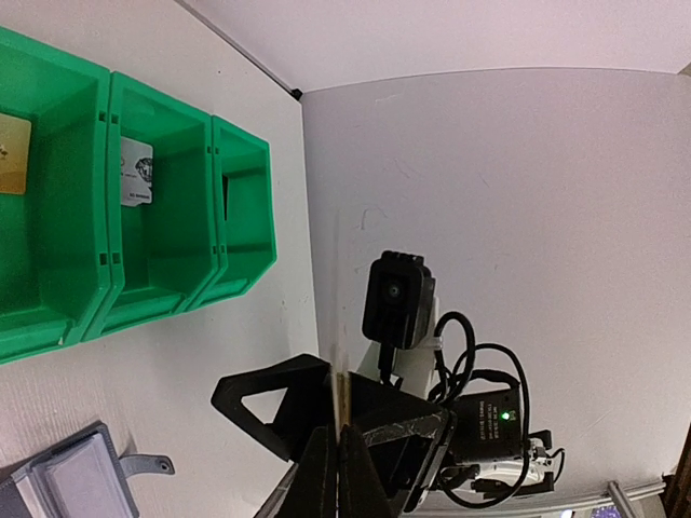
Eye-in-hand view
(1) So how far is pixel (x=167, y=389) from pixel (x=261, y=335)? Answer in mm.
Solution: 215 mm
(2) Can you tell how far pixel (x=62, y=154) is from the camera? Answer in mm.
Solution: 190 mm
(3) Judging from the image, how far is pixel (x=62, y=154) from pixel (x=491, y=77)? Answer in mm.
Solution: 778 mm
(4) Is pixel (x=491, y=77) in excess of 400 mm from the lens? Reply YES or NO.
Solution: YES
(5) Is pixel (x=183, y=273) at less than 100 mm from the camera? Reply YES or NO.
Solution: NO
